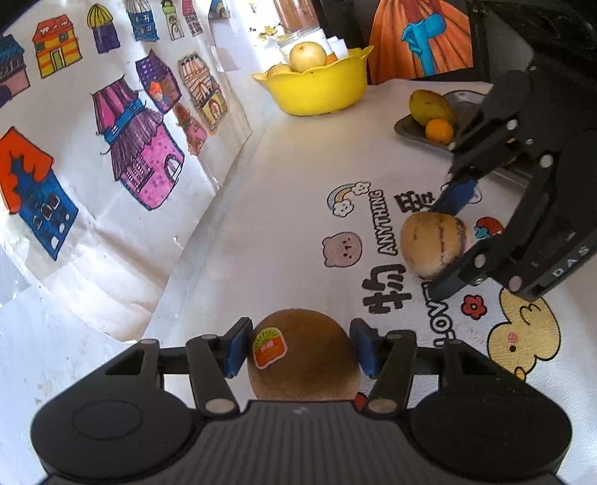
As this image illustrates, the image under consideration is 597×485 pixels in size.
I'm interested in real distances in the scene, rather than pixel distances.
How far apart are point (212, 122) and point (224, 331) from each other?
23.7 cm

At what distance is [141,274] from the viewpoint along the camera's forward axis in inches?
6.73

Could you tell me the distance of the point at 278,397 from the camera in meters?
0.11

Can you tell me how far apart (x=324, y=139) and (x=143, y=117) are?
254 mm

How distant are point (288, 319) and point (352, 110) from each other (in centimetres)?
41.3

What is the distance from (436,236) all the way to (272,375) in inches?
4.64

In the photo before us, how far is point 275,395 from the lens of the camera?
114 mm

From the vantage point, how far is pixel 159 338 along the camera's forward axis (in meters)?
0.19

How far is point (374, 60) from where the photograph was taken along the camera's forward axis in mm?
683

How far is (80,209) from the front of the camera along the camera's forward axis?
0.13 metres

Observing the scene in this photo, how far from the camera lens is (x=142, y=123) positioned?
0.18m

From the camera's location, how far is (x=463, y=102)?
1.108 ft

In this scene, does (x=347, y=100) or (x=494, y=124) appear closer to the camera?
(x=494, y=124)

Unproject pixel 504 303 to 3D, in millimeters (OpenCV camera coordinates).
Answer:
(136, 30, 147)

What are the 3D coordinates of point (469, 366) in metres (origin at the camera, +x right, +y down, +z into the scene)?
(0.057, 0.036, 0.076)

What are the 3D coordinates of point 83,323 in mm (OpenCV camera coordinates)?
(-134, 40, 128)

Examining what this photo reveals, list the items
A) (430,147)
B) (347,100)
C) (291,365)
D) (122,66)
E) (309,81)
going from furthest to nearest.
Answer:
(347,100)
(309,81)
(430,147)
(122,66)
(291,365)

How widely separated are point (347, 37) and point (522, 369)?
864 millimetres

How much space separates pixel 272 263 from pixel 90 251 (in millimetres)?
146

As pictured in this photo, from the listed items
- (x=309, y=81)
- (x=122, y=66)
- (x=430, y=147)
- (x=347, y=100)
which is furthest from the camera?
(x=347, y=100)

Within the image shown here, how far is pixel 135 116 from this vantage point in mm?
174

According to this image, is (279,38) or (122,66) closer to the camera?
(122,66)

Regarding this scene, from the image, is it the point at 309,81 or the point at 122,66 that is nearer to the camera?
the point at 122,66
